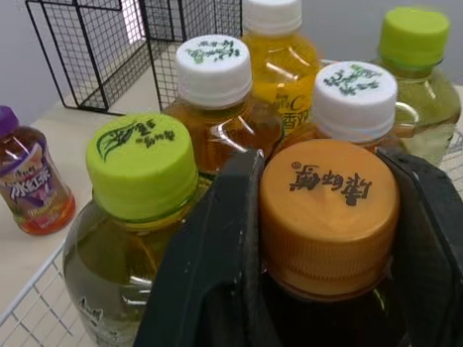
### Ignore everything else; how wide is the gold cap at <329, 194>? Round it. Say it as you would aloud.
One inch.

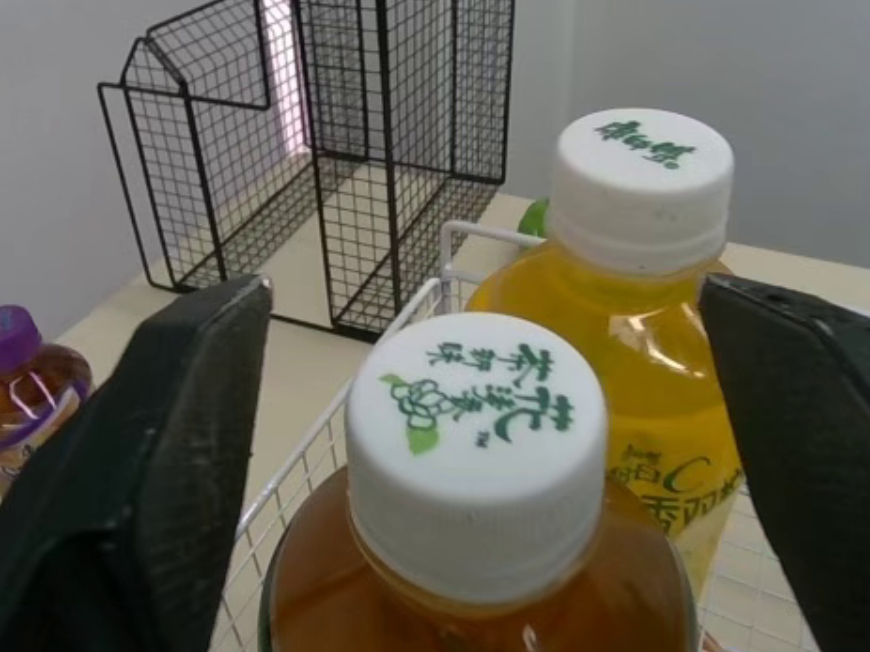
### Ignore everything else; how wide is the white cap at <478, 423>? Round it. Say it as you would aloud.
One inch.

